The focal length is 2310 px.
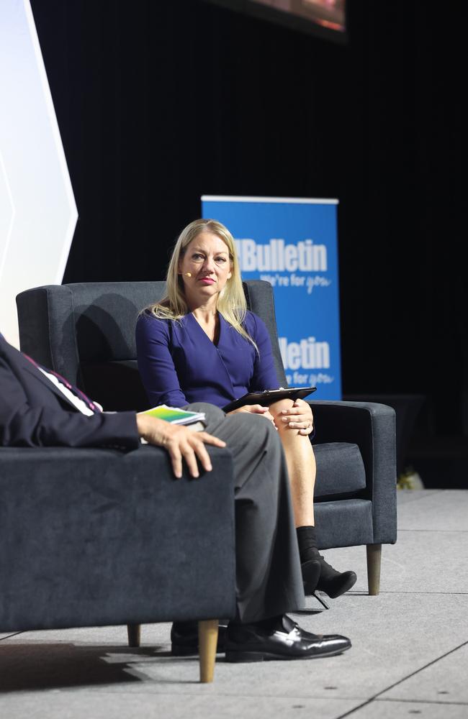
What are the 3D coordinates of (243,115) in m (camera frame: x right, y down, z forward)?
(0.06, -1.57, 14.85)

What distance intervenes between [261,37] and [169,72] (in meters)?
2.54

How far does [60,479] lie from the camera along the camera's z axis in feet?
14.4

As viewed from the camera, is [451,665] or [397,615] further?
[397,615]

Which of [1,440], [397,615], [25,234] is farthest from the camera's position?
[25,234]

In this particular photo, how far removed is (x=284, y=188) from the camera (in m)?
16.0

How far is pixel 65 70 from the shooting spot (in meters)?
11.1

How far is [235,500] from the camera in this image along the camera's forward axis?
188 inches

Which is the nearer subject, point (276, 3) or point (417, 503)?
point (417, 503)

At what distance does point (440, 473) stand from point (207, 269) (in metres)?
8.03

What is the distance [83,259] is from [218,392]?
192 inches

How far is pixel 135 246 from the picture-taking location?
12.3m

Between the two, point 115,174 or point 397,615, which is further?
point 115,174

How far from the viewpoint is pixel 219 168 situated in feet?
46.3

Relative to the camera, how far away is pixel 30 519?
436 centimetres

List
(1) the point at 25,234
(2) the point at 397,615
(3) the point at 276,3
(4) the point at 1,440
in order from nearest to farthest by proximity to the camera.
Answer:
(4) the point at 1,440 < (2) the point at 397,615 < (1) the point at 25,234 < (3) the point at 276,3

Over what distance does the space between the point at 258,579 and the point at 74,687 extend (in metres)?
0.44

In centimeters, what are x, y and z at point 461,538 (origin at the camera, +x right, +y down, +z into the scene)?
(84, 66, 859)

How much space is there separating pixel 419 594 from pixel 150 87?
6.38 meters

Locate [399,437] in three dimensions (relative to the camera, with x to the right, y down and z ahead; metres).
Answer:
(0.94, 0.44, 13.09)

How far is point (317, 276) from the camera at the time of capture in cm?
1119

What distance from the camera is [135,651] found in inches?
213

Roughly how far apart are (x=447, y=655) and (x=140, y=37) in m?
7.67
